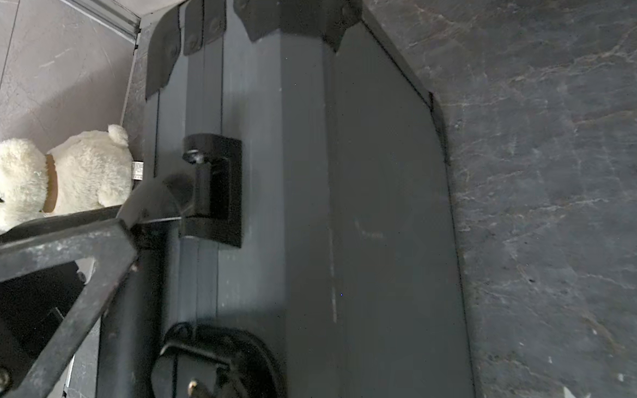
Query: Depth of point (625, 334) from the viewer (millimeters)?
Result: 264mm
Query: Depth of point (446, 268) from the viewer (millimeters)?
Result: 271mm
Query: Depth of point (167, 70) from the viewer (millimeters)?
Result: 158mm
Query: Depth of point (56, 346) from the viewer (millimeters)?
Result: 107mm
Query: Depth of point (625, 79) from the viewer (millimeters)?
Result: 284mm
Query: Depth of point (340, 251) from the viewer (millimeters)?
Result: 129mm
